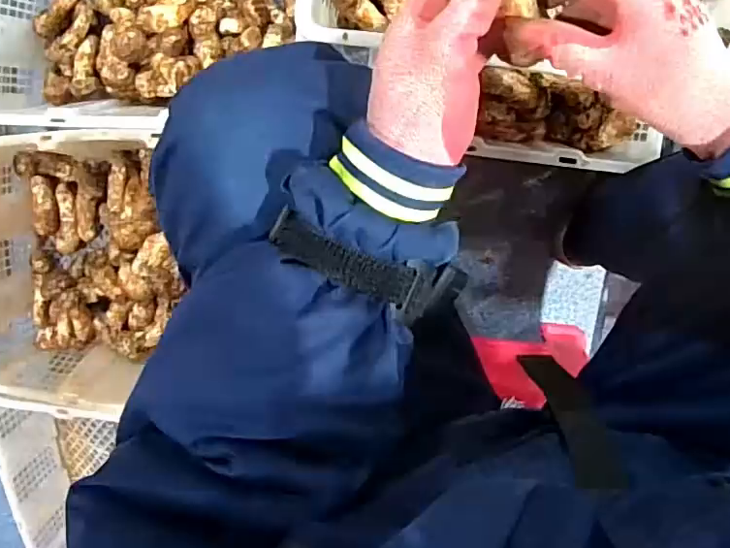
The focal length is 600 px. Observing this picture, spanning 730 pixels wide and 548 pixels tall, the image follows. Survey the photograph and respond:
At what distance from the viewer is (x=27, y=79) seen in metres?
0.748

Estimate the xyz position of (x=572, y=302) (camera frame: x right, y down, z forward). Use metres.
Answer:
(0.301, 0.044, 0.836)

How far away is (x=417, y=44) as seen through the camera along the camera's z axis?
287 mm

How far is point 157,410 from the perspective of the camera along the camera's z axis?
0.985 feet

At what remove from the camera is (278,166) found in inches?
13.14

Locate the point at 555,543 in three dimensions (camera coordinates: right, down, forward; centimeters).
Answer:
(7.0, 10.6, 20.6)

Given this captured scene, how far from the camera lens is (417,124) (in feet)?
0.941

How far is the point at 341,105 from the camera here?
35.6 centimetres

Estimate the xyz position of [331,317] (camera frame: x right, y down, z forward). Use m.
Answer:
(-0.016, 0.020, 0.279)

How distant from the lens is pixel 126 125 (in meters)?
0.671

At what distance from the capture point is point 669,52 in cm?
24.7

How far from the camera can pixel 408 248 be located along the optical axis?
0.297m
